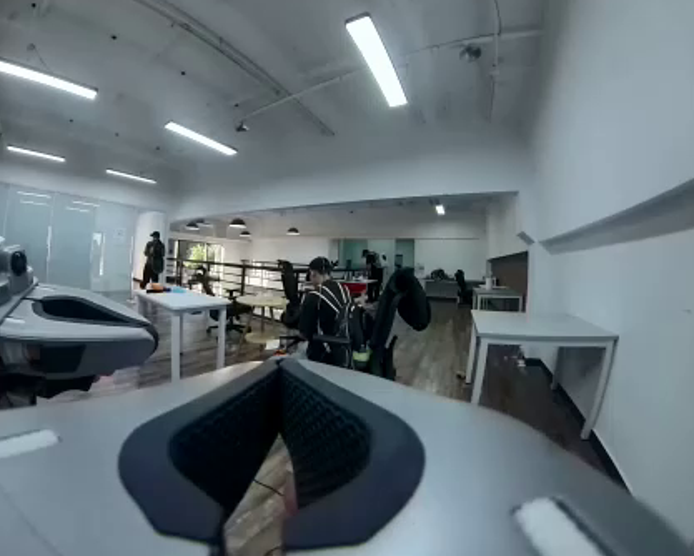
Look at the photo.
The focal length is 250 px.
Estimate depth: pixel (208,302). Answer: 6.5 ft.
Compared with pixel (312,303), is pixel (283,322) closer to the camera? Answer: No.
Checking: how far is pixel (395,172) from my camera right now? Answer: 11.6 ft.
